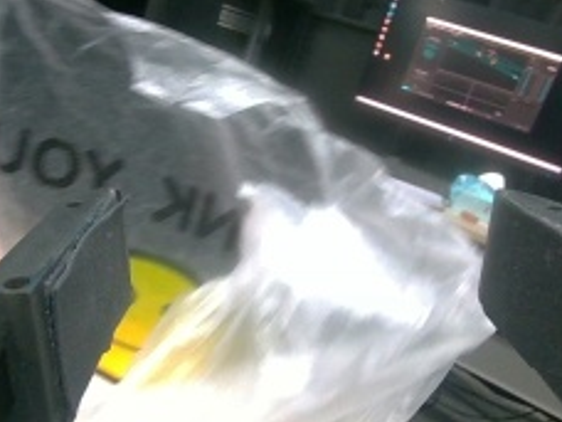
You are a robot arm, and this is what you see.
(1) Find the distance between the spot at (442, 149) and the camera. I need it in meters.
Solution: 1.62m from the camera.
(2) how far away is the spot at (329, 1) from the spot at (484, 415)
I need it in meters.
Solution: I get 1.60m.
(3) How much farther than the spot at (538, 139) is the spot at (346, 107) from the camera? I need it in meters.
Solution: About 0.57m further away.
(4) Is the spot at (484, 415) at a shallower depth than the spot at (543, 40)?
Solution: no
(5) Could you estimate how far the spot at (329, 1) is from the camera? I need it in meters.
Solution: That's 2.03m.
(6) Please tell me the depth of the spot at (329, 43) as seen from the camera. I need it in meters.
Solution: Maybe 2.02m.
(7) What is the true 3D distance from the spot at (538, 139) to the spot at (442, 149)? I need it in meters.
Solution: Around 0.27m.
